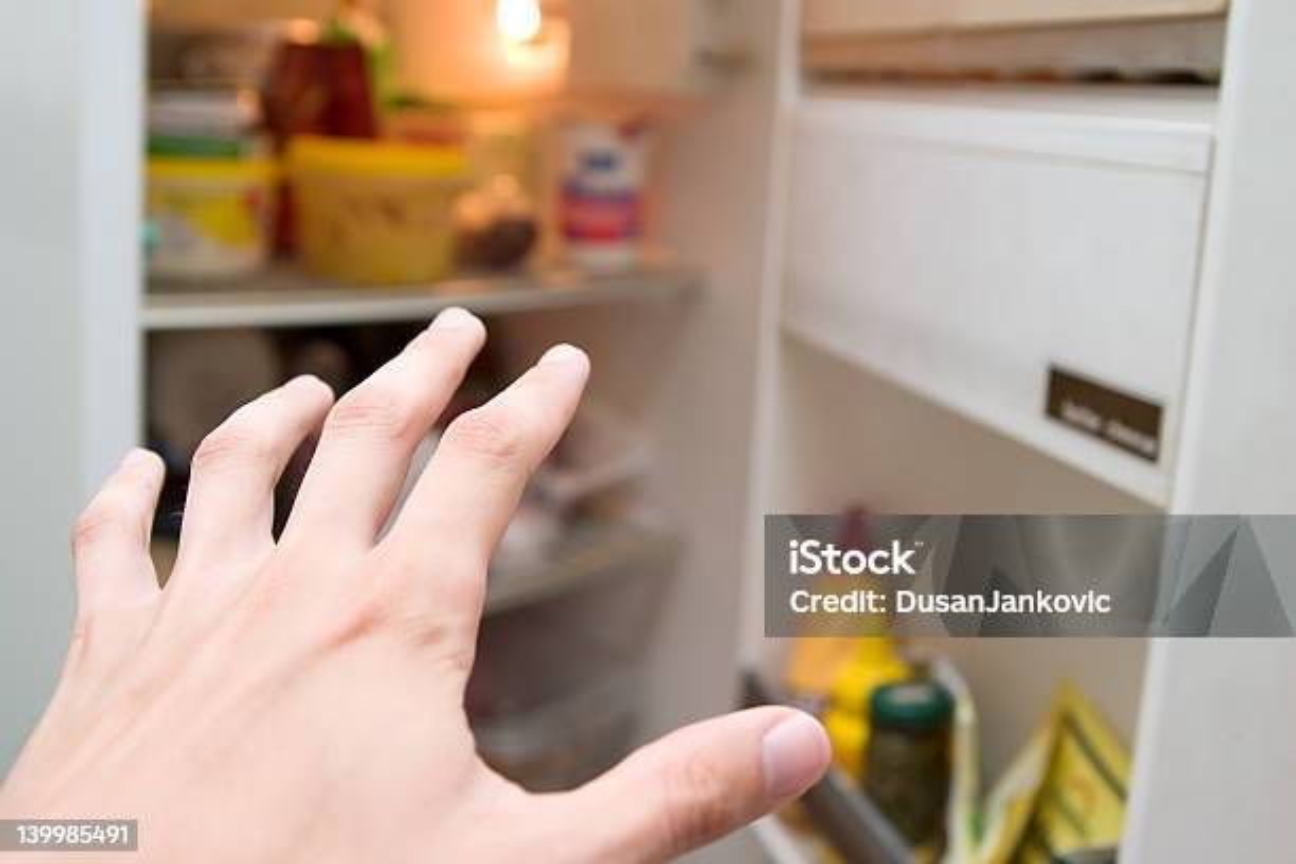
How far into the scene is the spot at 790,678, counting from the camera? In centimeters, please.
~156.8 cm
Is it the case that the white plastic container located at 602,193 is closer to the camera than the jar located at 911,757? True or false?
False
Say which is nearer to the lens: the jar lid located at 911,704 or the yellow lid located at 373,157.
The jar lid
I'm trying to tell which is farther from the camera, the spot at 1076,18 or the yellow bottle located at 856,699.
The yellow bottle located at 856,699
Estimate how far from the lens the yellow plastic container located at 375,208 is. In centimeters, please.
~170.7 cm
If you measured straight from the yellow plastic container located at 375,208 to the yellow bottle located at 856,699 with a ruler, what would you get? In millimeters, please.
~569 mm
